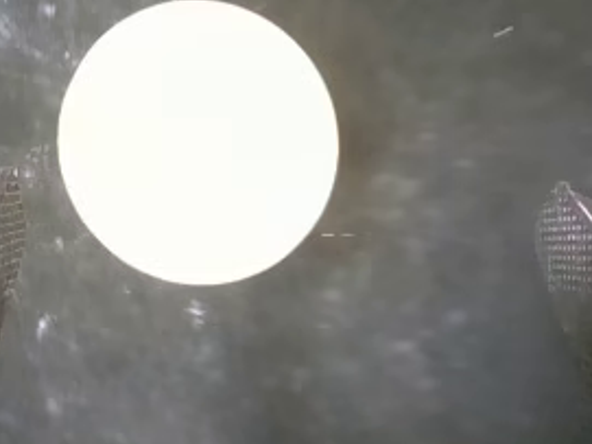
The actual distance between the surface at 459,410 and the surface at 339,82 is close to 101 millimetres.
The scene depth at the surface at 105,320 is 215 millimetres.
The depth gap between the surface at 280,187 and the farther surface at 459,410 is 47 millimetres.
